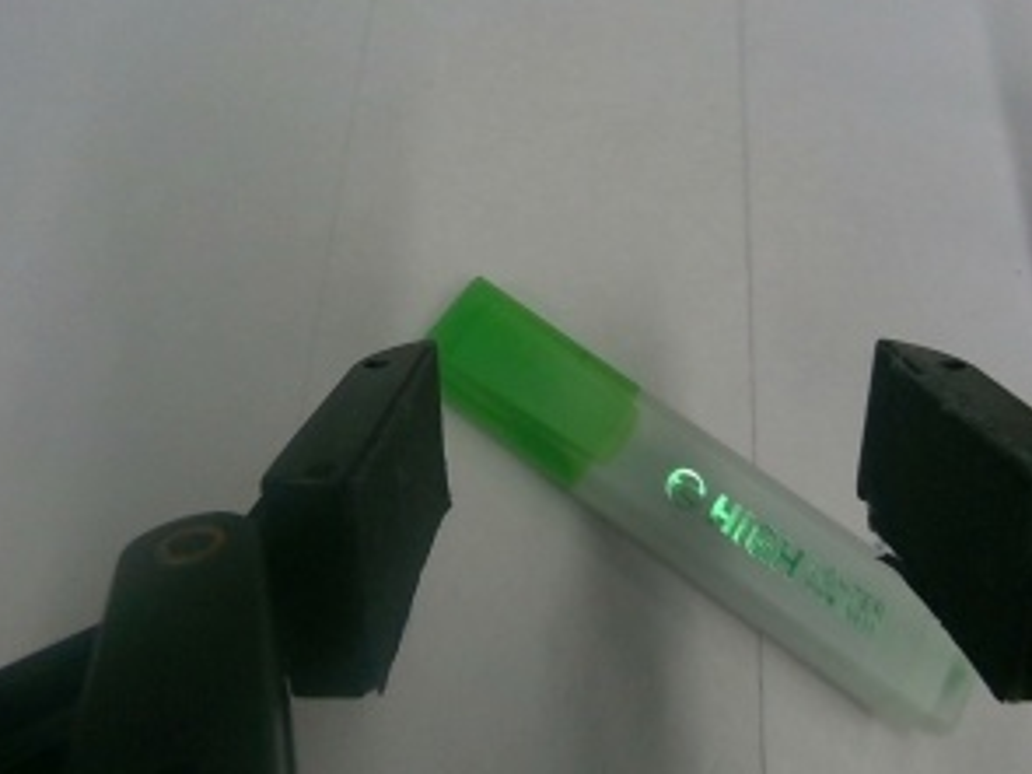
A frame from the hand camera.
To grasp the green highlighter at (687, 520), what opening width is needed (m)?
Just about 0.023m.

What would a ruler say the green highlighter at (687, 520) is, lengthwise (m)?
It measures roughly 0.118m.

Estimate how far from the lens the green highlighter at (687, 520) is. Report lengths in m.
0.140m or so.

